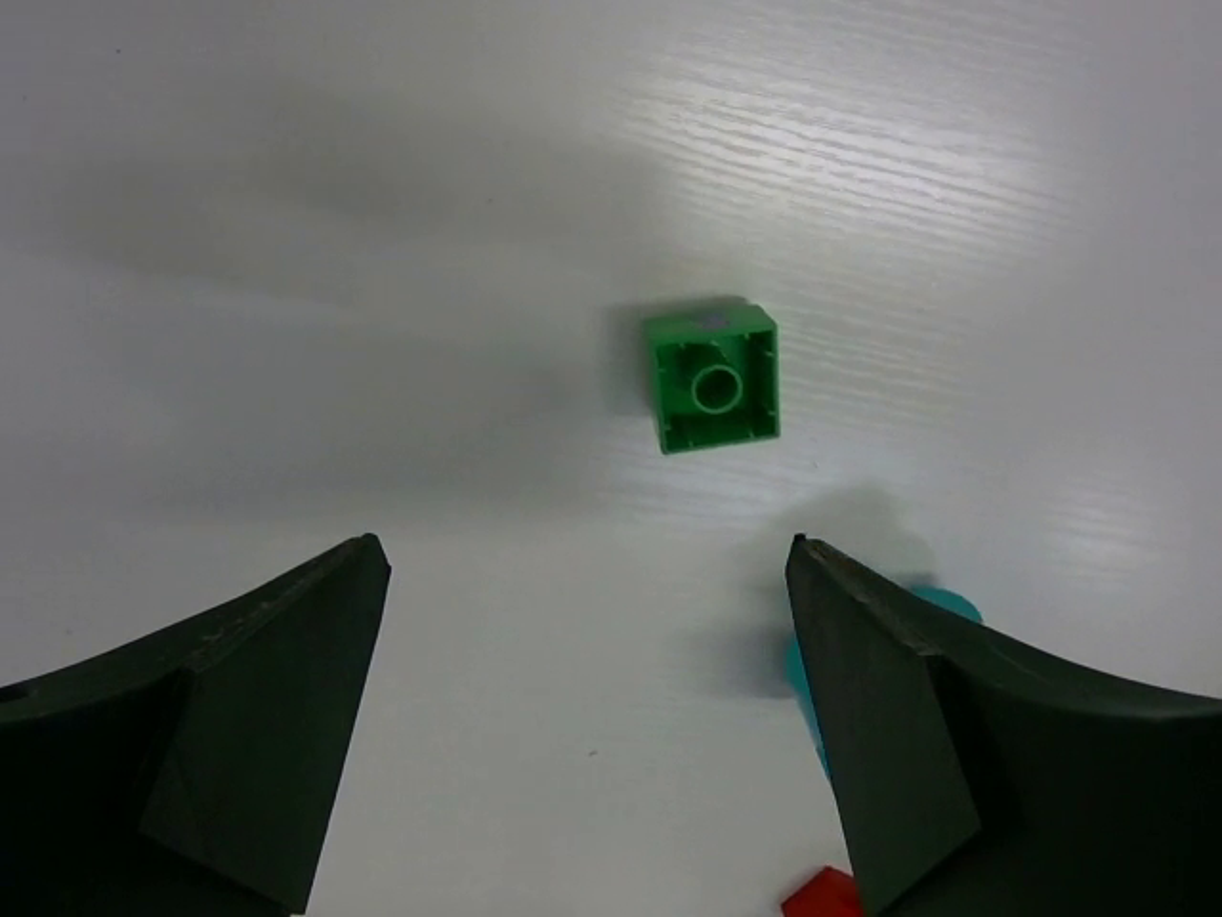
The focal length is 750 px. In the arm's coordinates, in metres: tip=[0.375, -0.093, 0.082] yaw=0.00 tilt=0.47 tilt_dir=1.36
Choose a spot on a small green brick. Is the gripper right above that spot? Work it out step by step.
Small green brick: at (711, 348)
Spot straight below the gripper: (566, 424)
Gap right in the image ≈ 0.037 m
Gap up in the image ≈ 0.025 m
Image right, in the arm's axes = (cos(yaw), sin(yaw)) = (cos(0.00), sin(0.00)) = (1.000, 0.000)
Image up, in the arm's axes = (-sin(yaw), cos(yaw)) = (0.000, 1.000)
Move = gap right * image right + gap up * image up = 0.037 * (1.000, 0.000) + 0.025 * (0.000, 1.000) = (0.037, 0.025) m
Goal = tip + move = (0.375, -0.093) + (0.037, 0.025) = (0.412, -0.068) m
Distance to move = sqrt(0.037^2 + 0.025^2) = 0.045 m
Lined up (within 0.02 m)? 0.045 >= 0.02, so no
